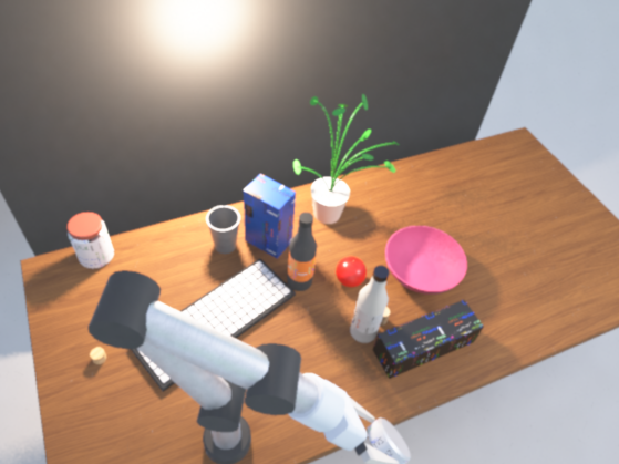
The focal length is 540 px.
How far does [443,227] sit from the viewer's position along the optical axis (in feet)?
4.65

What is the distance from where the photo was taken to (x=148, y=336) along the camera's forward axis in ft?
2.18

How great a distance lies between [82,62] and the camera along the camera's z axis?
3.788ft

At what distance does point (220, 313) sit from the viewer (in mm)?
1189

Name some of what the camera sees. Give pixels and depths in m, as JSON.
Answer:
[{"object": "can", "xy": [388, 442], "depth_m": 0.908}, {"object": "box", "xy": [268, 215], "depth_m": 1.211}, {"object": "bottle", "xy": [302, 255], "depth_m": 1.150}, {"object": "bowl", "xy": [425, 259], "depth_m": 1.339}]

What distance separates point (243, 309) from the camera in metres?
1.20

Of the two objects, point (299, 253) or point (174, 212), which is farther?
point (174, 212)

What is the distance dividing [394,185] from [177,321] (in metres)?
0.95

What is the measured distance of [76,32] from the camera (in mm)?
1103

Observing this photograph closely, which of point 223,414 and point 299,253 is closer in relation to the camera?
point 223,414

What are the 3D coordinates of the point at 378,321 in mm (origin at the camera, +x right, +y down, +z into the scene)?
(144, 188, 1122)

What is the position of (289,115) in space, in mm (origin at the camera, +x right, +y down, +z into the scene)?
(-56, -329, 1514)

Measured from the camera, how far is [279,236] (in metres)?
1.25

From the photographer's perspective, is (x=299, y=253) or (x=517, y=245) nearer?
(x=299, y=253)

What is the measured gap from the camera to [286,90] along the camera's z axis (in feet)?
4.73

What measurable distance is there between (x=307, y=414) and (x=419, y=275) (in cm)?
63.0

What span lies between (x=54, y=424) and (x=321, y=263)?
0.66 metres

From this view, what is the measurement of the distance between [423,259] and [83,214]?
0.81m
